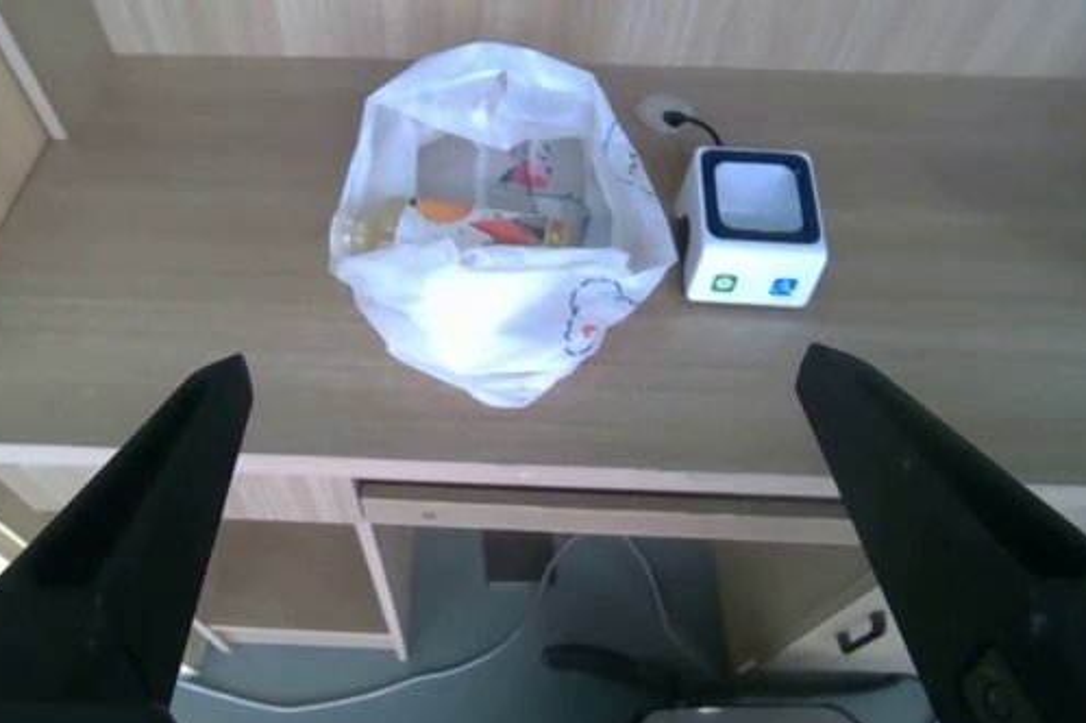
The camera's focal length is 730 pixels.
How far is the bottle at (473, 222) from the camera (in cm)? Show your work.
True span ≈ 16.9 cm
Edges: (336, 227), (562, 220)
Span in pixels = sqrt((562 - 336)^2 + (227 - 220)^2) = 226 px
Distance from the camera = focal length * true span / span in pixels = 730 * 16.9 / 226 = 54.6 cm
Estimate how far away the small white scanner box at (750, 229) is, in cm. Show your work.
True span ≈ 12.3 cm
Edges: (746, 304), (755, 150)
Span in pixels = sqrt((755 - 746)^2 + (304 - 150)^2) = 154 px
Distance from the camera = focal length * true span / span in pixels = 730 * 12.3 / 154 = 58.3 cm
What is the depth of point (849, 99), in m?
0.72
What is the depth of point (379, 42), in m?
0.73
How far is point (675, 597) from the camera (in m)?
1.15
